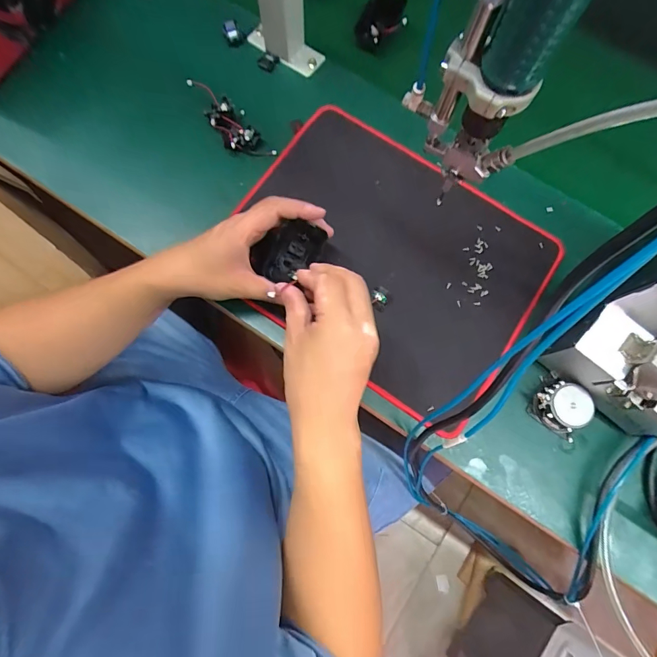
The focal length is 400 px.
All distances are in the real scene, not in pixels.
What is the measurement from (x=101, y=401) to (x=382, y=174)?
40.3 centimetres

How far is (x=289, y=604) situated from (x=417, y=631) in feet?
2.99

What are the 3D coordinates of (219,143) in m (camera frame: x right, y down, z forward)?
(-0.128, -0.217, 0.470)

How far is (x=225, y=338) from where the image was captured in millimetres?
873

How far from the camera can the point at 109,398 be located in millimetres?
423

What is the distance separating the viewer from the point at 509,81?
22.1 centimetres

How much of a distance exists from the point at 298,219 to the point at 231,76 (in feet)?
0.93

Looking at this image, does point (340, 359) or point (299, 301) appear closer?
point (340, 359)

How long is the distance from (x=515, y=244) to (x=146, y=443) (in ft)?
1.49

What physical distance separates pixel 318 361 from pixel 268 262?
15.4cm

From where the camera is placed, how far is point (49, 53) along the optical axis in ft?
1.55

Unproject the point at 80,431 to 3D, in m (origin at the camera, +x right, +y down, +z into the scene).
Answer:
(-0.216, 0.089, 0.348)

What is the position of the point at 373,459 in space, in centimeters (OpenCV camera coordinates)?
(5.9, 17.3, 53.0)

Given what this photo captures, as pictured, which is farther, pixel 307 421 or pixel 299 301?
pixel 299 301

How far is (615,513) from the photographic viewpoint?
403 mm

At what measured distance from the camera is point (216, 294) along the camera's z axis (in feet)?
1.31

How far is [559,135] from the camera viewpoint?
249 mm

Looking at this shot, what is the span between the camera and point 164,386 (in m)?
0.50

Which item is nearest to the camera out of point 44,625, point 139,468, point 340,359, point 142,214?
point 44,625

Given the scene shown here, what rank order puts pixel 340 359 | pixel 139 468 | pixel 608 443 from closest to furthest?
pixel 340 359, pixel 139 468, pixel 608 443

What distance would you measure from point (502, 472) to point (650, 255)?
329mm

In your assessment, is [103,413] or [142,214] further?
[142,214]

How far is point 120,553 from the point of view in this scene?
25.0cm
